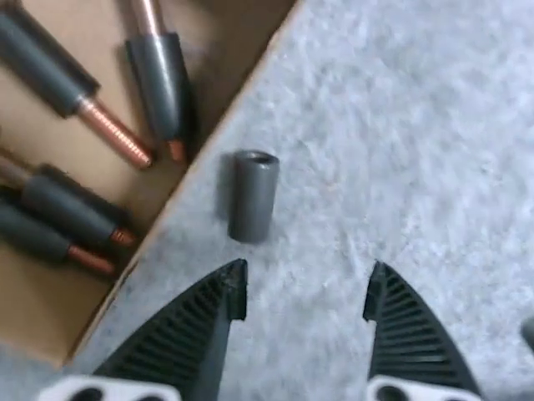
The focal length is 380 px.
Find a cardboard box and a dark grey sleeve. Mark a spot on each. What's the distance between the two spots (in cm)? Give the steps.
Cardboard box: pixel (33, 310), depth ≈ 14.2 cm
Dark grey sleeve: pixel (252, 195), depth ≈ 15.2 cm
Difference in the image plane ≈ 9.3 cm
Depth difference = 15.2 - 14.2 = 1.0 cm
Straight-line distance = √(difference in the image plane² + depth difference²) = √(9.3² + 1.0²) = 9.4 cm
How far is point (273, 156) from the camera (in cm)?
15.4
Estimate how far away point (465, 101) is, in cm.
14.5
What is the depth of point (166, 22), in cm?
13.6
